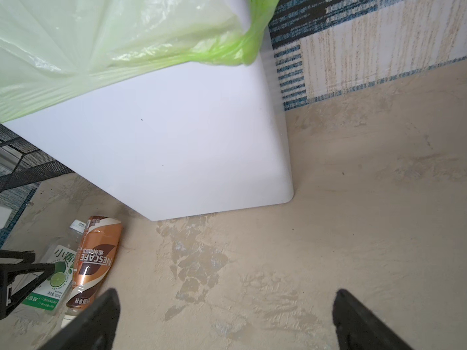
* **TCP lateral offset to the pale green bag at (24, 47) (cm):** left by 14.5
* **forward reach from the fingertips to the pale green bag (cm):** 12.6
* **up-down alignment to the pale green bag, tool frame (cm):** up by 9.5
